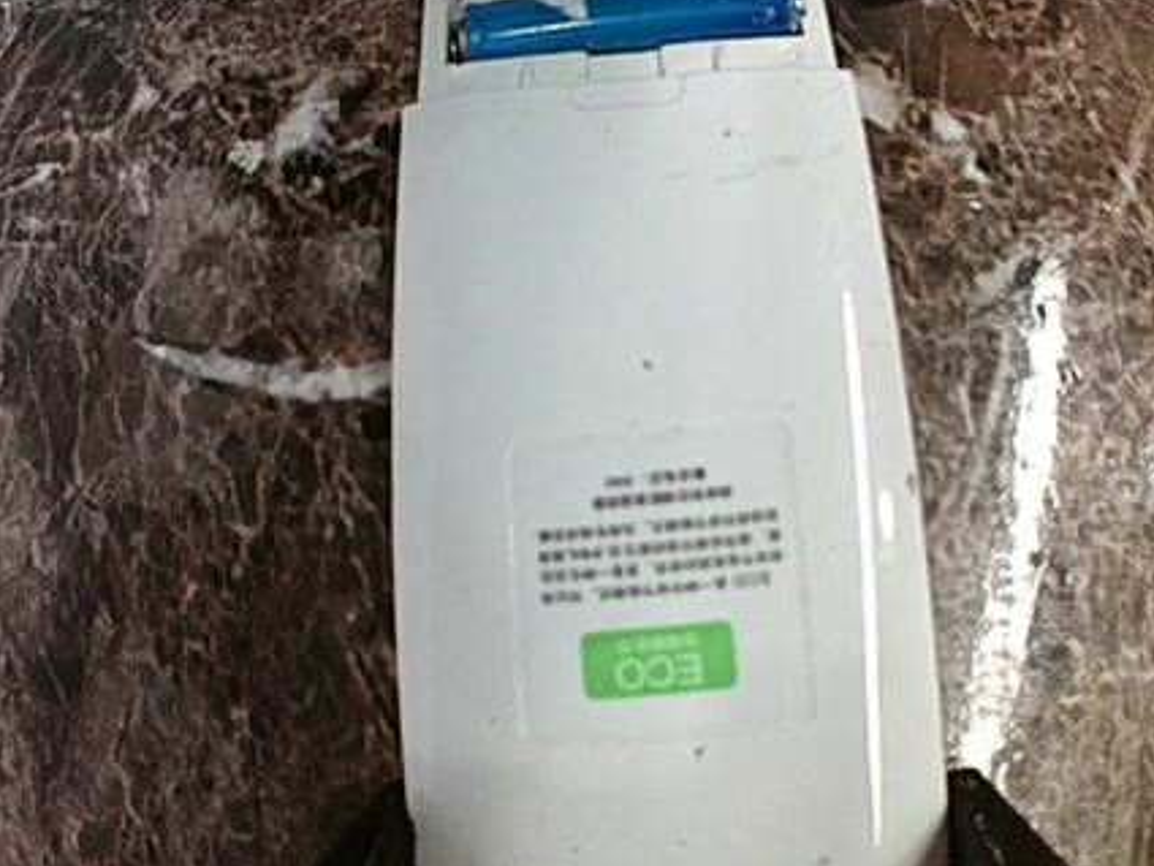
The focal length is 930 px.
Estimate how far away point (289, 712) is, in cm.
10.1
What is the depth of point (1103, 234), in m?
0.117
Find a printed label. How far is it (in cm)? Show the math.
Position in the image: (655, 604)
Edges: (651, 442), (669, 737)
Apparent size = √((669 - 651)² + (737 - 442)²) = 296 px
Real size ≈ 2.9 cm
Distance = focal length · real size / apparent size = 930 · 2.9 / 296 = 9.1 cm
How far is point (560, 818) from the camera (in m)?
0.081
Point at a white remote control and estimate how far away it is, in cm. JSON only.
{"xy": [663, 495], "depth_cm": 9.1}
